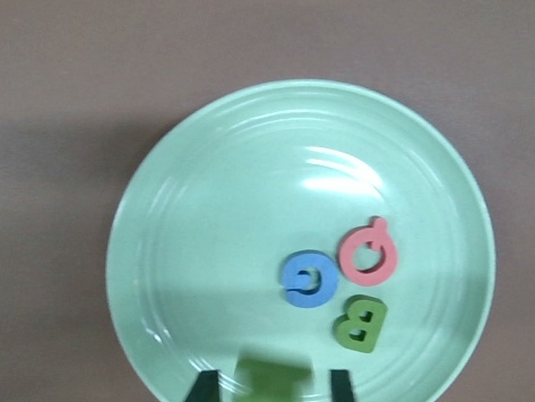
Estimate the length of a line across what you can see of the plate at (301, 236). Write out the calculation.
True size ≈ 19.5 cm
Edges: (117, 335), (481, 195)
Size in pixels = √((481 − 117)² + (335 − 195)²) = 390 px
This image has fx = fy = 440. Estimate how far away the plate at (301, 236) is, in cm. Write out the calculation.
Distance from the camera = focal length × true size ÷ size in pixels = 440 × 19.5 ÷ 390 = 22.0 cm
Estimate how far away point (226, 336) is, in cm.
24.0
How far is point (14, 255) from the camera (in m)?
0.230
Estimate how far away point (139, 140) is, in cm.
22.5
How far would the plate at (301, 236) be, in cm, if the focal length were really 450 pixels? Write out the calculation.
Distance from the camera = focal length × true size ÷ size in pixels = 450 × 19.5 ÷ 390 = 22.5 cm
